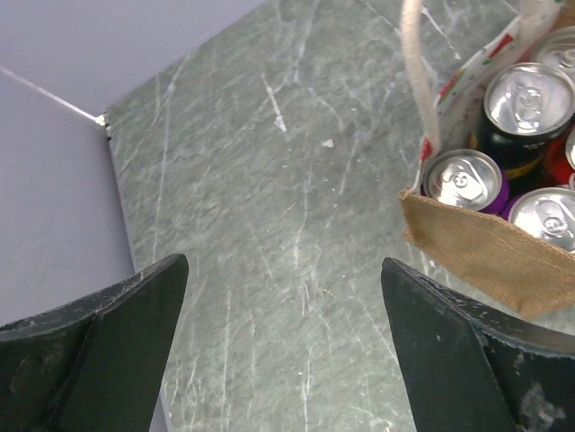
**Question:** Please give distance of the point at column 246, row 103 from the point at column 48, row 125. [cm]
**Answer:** 30.2 cm

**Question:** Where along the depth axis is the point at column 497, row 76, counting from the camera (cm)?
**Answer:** 24.7 cm

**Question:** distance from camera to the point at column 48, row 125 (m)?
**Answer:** 0.525 m

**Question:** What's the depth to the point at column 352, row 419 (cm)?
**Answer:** 36.6 cm

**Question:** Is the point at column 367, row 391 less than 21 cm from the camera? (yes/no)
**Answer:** No

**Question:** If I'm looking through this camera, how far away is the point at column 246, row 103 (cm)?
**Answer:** 50.6 cm

